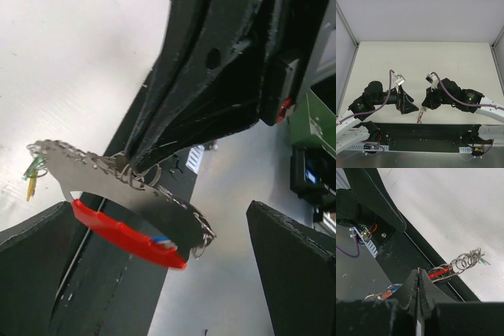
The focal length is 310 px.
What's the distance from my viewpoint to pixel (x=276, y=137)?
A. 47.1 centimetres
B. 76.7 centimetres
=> B
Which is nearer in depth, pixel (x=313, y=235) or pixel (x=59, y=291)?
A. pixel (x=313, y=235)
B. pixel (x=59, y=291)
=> A
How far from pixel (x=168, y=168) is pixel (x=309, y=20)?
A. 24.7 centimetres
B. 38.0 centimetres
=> B
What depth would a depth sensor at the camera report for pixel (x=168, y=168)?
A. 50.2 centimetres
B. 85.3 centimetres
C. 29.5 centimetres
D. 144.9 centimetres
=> A
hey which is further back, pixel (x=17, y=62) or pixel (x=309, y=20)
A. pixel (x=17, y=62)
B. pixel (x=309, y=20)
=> A
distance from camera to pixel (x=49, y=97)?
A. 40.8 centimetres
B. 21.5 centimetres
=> A
